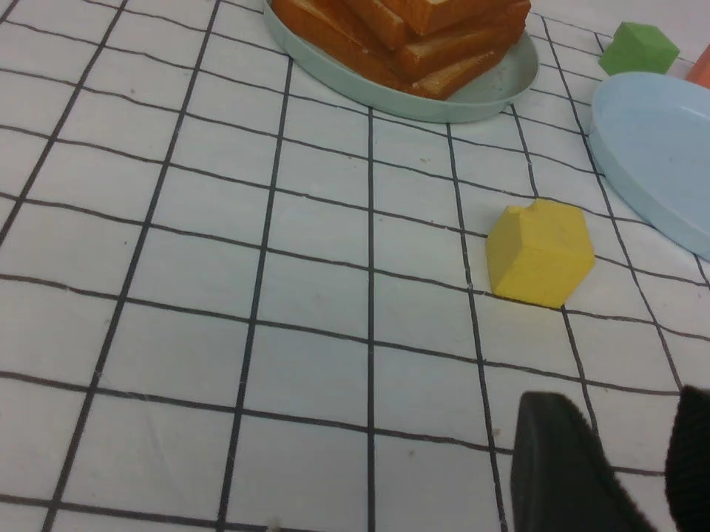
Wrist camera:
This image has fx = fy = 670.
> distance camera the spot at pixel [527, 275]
0.313 meters
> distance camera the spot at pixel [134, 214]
0.295 meters
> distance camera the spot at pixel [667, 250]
0.395 meters
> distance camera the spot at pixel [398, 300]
0.307 meters
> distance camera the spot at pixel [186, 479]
0.218 meters
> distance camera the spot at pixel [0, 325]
0.237 meters
